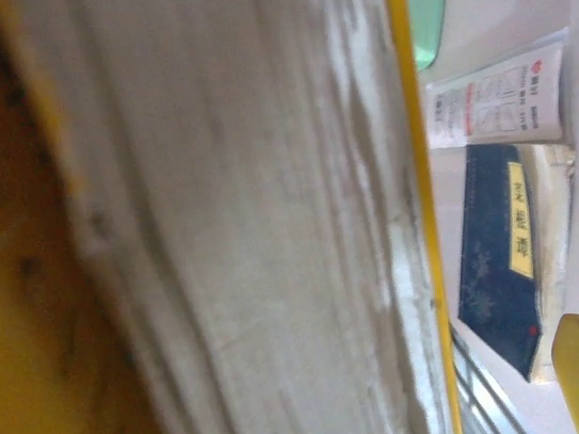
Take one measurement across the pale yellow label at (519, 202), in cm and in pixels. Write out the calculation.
True size ≈ 9.1 cm
Edges: (519, 163), (521, 274)
Size in the image = √((521 − 519)² + (274 − 163)²) = 111 px
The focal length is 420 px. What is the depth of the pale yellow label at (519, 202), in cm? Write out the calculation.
Distance = focal length × true size / size in the image = 420 × 9.1 / 111 = 34.4 cm
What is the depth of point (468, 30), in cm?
45.0
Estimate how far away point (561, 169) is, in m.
0.309
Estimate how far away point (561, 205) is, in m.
0.312
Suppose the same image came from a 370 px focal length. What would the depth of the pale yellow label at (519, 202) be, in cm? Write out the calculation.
Distance = focal length × true size / size in the image = 370 × 9.1 / 111 = 30.3 cm
